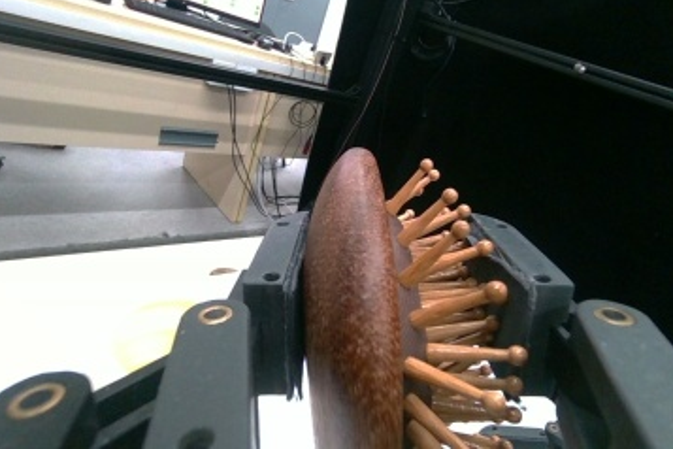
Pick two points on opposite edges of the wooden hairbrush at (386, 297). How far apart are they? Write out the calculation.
Physical size ≈ 4.1 cm
Endpoints: (306, 299), (506, 295)
Size in the image = √((506 - 306)² + (299 - 295)²) = 200 px
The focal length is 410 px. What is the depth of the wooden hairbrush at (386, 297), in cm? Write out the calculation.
Depth = focal length × physical size / size in the image = 410 × 4.1 / 200 = 8.4 cm
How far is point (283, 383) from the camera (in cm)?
8.2
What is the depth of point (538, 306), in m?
0.078
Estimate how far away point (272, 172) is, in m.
1.887
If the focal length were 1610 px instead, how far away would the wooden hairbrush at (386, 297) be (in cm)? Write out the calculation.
Depth = focal length × physical size / size in the image = 1610 × 4.1 / 200 = 33.0 cm
